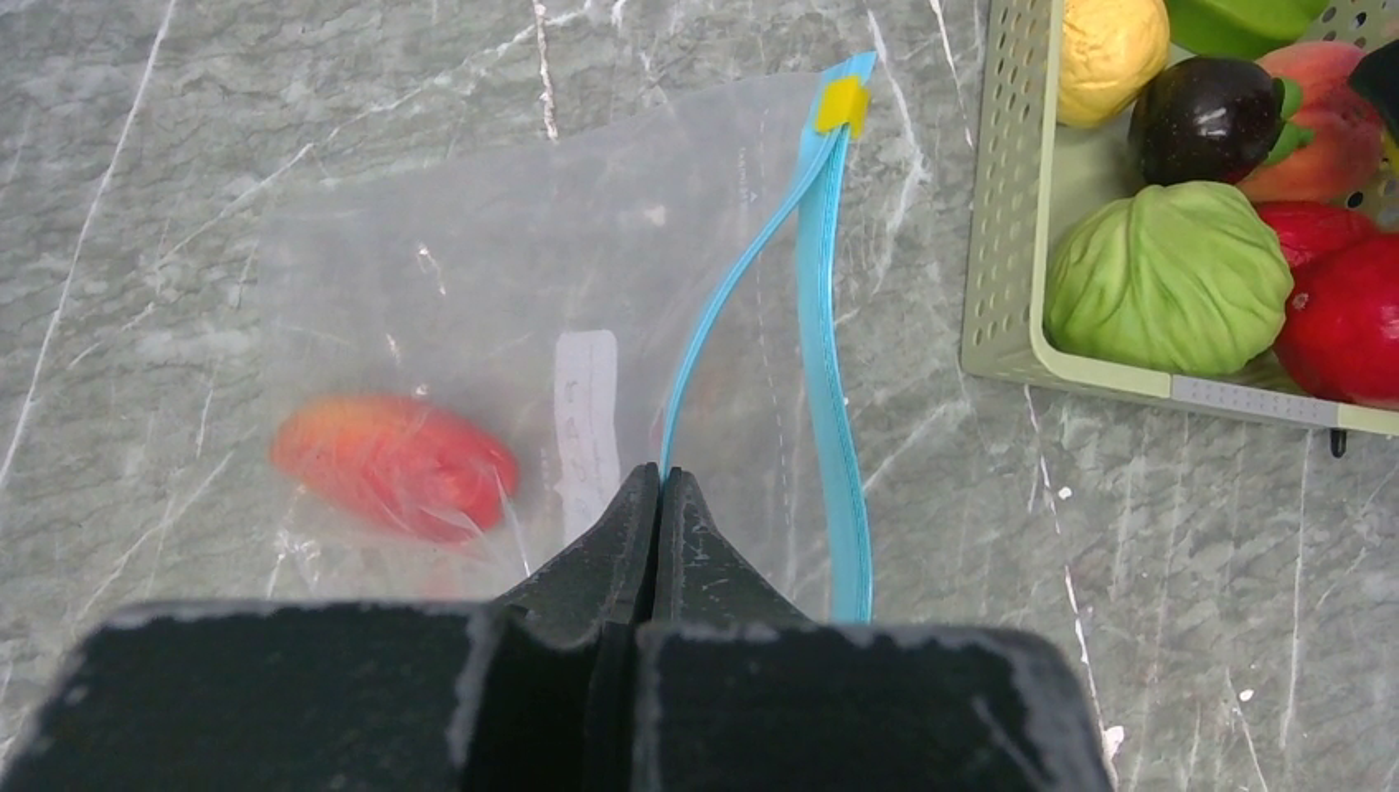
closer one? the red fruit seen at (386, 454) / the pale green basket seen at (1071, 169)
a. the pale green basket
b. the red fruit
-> b. the red fruit
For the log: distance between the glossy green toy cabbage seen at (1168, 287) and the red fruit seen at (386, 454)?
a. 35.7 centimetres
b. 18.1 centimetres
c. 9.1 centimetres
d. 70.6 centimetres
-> a. 35.7 centimetres
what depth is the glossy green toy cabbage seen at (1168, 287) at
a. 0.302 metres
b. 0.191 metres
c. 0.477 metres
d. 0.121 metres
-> a. 0.302 metres
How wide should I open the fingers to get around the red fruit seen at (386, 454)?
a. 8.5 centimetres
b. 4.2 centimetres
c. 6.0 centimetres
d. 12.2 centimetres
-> c. 6.0 centimetres
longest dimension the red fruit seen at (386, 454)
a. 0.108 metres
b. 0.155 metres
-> a. 0.108 metres
